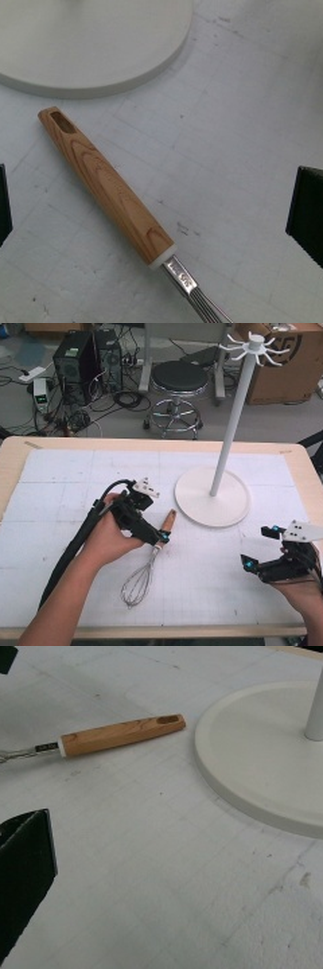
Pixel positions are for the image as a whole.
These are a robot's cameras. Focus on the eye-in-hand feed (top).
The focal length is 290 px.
> Need the camera-distance difference: the spot at pixel (113, 26) minus the spot at pixel (244, 269). I need it in centimetres.
4.5cm
> Need the camera-distance difference: the spot at pixel (67, 120) minus the spot at pixel (46, 251). I need it in centimetres.
2.5cm
> Need the camera-distance difference: the spot at pixel (186, 59) minus the spot at pixel (57, 229). I need it in centimetres.
7.9cm
> What's the depth to the whisk handle @ (107, 185) in centimetres?
16.6cm
> what depth is the spot at pixel (26, 279) at
I need it in centimetres.
15.3cm
> Q: distance between the spot at pixel (67, 120) and the whisk handle @ (107, 185) in centimetres?
5.5cm
> Estimate the distance that separates the spot at pixel (57, 229) and the spot at pixel (26, 279). I need it in centimetres.
3.2cm
